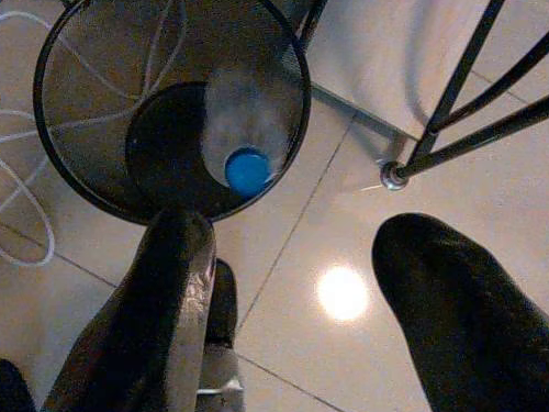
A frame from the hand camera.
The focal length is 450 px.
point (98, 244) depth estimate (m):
0.608
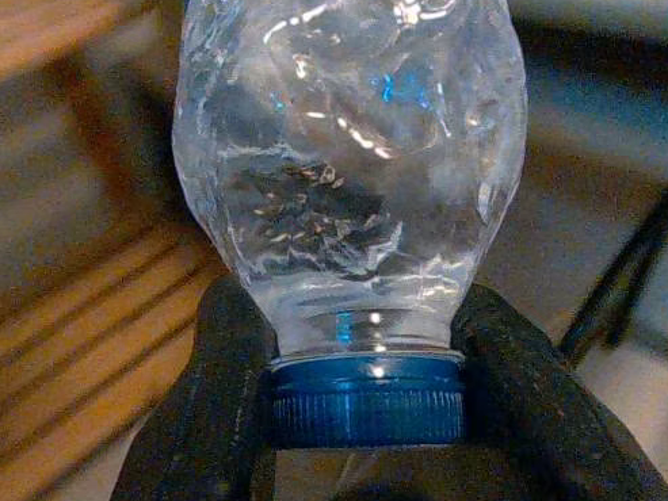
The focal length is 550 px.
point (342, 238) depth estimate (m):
0.080
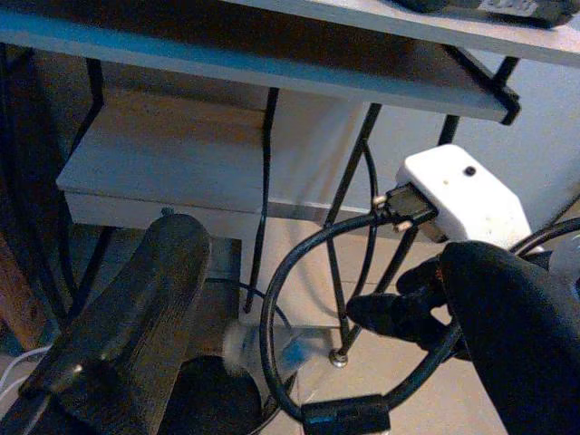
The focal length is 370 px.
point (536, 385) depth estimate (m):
0.066
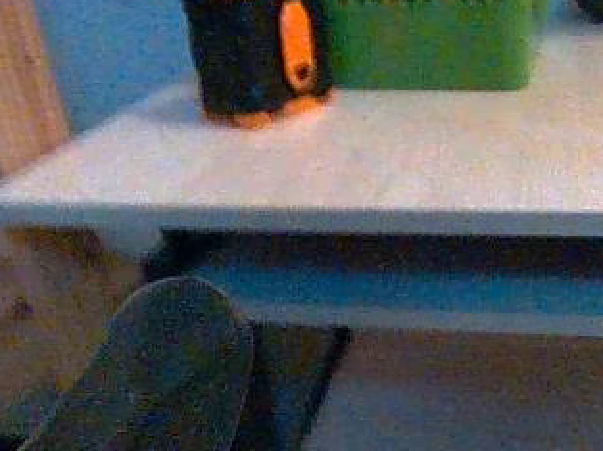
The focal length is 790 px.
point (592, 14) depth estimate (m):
0.632
